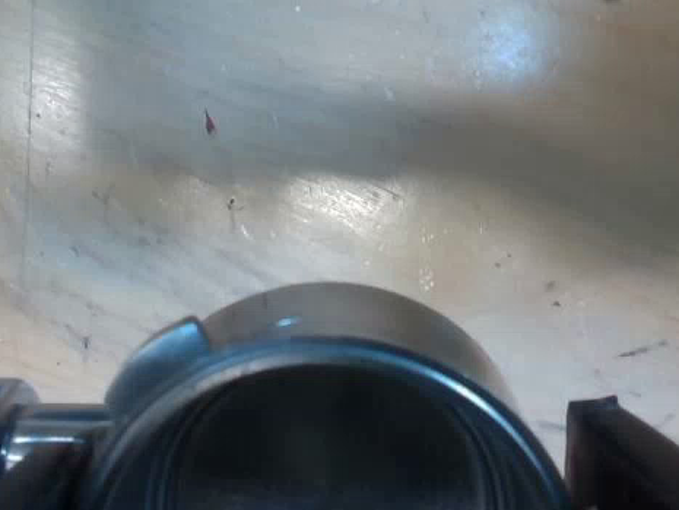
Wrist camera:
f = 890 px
Of the two, the surface at (394, 162) and the surface at (79, 298), which is closest to the camera? surface at (394, 162)
Camera-to-surface at (69, 488) range (millimeters)? 95
Are the camera and the surface at (177, 271) less than 300 millimeters apart? yes
What distance separates the surface at (250, 205) from the camera (millimeters)? 242
How far is the surface at (583, 65) from where the picture was taken (millimeters)? 209
